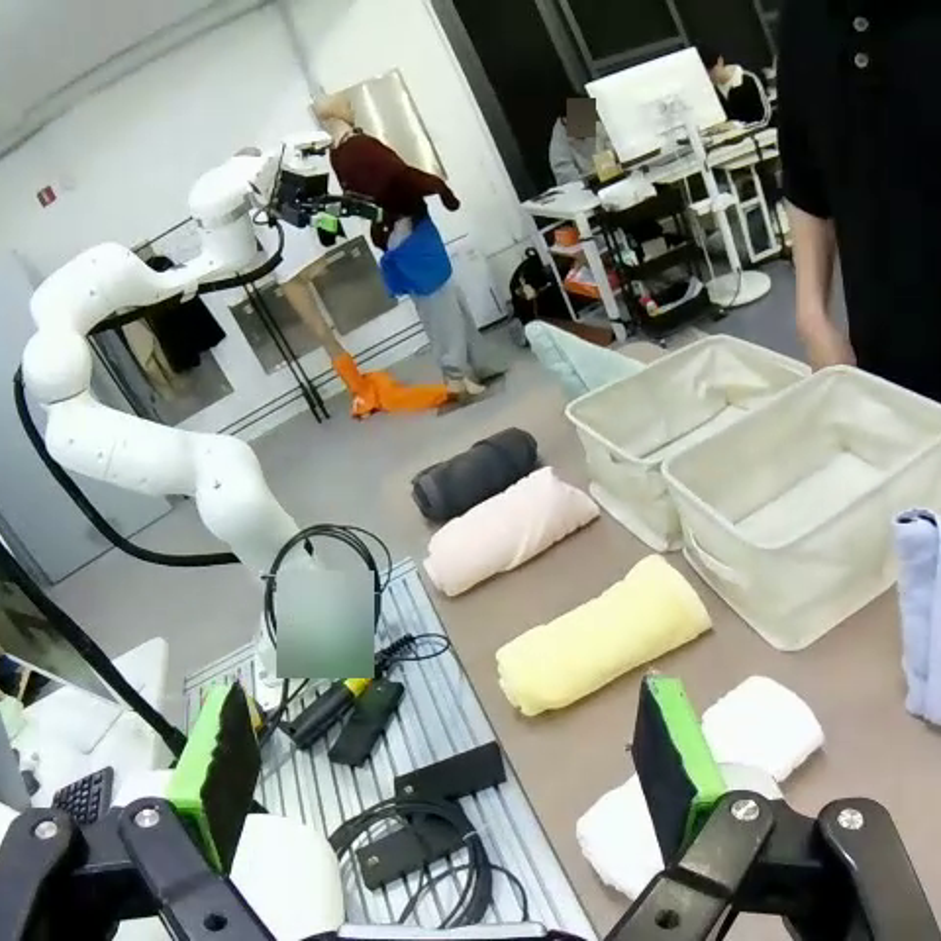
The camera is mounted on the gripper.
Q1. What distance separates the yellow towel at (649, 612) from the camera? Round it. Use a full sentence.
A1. Relative to the camera, the yellow towel at (649, 612) sits at a depth of 69 centimeters.

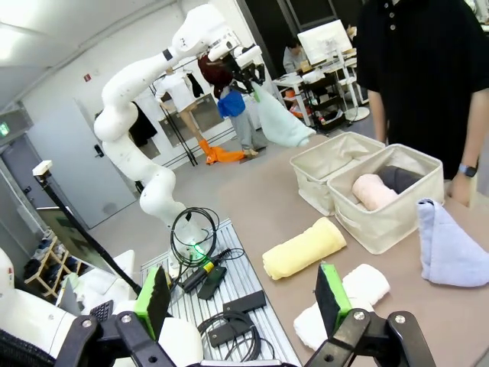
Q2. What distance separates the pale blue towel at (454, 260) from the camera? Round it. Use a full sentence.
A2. Relative to the camera, the pale blue towel at (454, 260) sits at a depth of 44 centimeters.

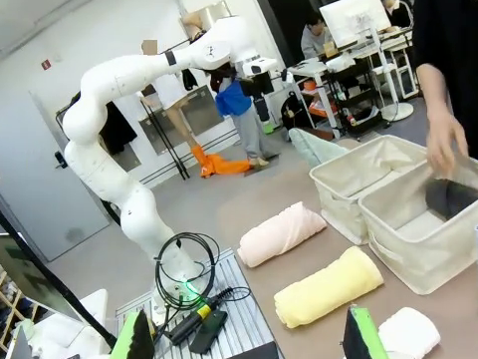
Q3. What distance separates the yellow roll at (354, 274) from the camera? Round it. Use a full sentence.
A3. Relative to the camera, the yellow roll at (354, 274) sits at a depth of 69 centimeters.

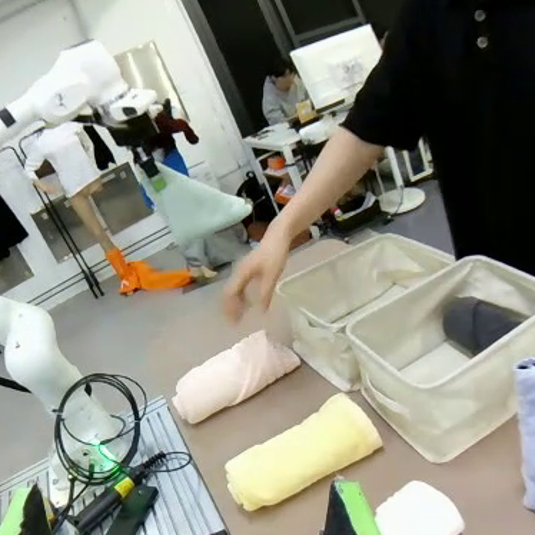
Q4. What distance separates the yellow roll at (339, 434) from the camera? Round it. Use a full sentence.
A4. Relative to the camera, the yellow roll at (339, 434) sits at a depth of 69 centimeters.

